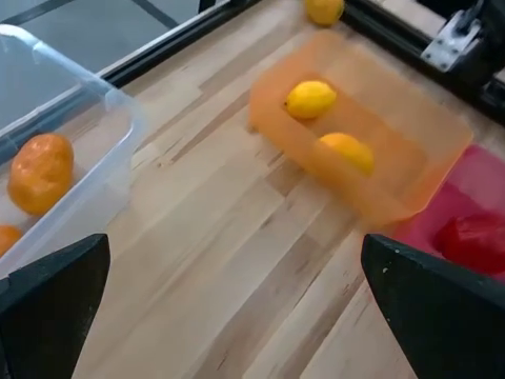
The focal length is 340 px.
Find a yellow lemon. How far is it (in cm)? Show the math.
Position in the image: (345, 145)
Opposite edges: (327, 135), (374, 165)
Size in the image = sqrt((374 - 327)^2 + (165 - 135)^2) = 56 px
Actual size ≈ 6.8 cm
Depth = focal length * actual size / size in the image = 340 * 6.8 / 56 = 41.3 cm
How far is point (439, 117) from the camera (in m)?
0.467
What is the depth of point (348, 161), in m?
0.413
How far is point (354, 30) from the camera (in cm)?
61.9
